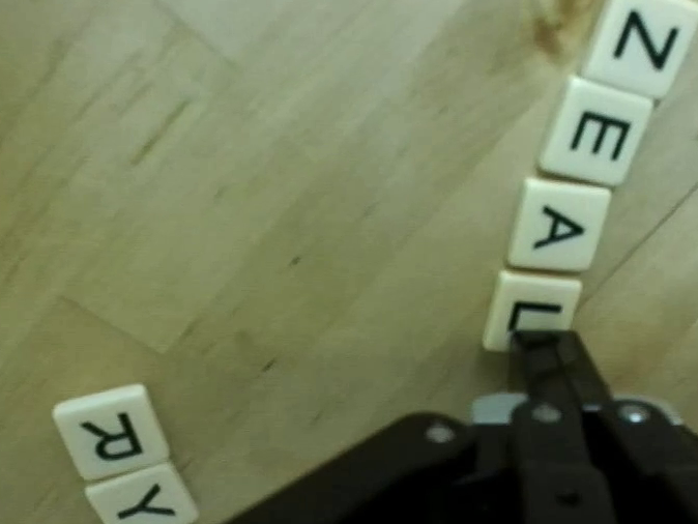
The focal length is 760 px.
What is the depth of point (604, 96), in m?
0.149
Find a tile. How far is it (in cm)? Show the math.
Pixel: (106, 423)
Edge pixels: (65, 444), (157, 419)
Span in pixels = sqrt((157 - 65)^2 + (444 - 419)^2) = 95 px
Physical span: about 1.9 cm
Depth = focal length * physical span / span in pixels = 760 * 1.9 / 95 = 15.2 cm
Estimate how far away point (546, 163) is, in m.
0.153
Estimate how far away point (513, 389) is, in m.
0.161
